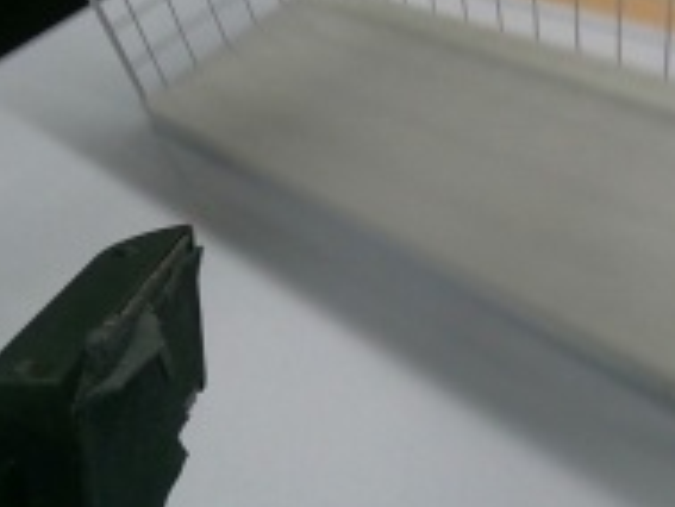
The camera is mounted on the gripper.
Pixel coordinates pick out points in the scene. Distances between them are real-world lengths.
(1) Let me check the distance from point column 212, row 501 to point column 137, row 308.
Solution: 23.8 centimeters
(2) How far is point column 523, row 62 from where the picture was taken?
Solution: 40.8 centimeters
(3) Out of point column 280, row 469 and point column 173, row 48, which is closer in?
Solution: point column 280, row 469
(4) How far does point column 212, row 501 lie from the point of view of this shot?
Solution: 30.1 centimeters
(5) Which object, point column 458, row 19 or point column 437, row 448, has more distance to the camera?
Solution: point column 458, row 19
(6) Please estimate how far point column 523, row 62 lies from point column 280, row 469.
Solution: 24.5 centimeters
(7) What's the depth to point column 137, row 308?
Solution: 8.2 centimeters
